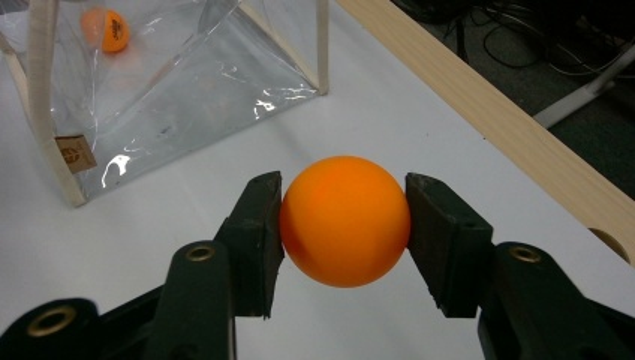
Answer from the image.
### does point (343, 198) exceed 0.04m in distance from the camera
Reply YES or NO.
YES

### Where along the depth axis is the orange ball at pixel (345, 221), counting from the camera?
0.079m

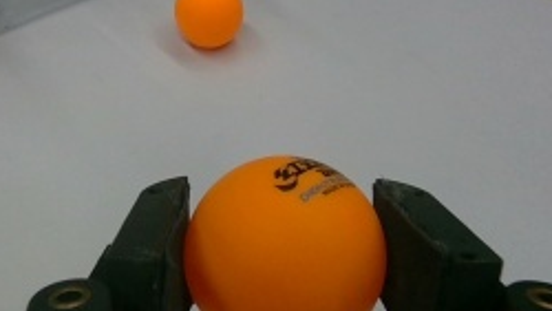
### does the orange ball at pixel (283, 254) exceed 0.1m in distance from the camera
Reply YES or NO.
NO

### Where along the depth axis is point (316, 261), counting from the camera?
0.067m

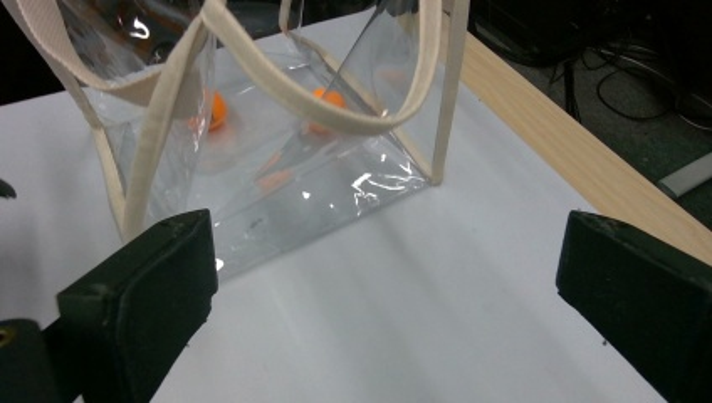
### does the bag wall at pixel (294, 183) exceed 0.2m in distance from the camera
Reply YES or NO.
YES

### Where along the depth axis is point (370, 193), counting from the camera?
0.316m

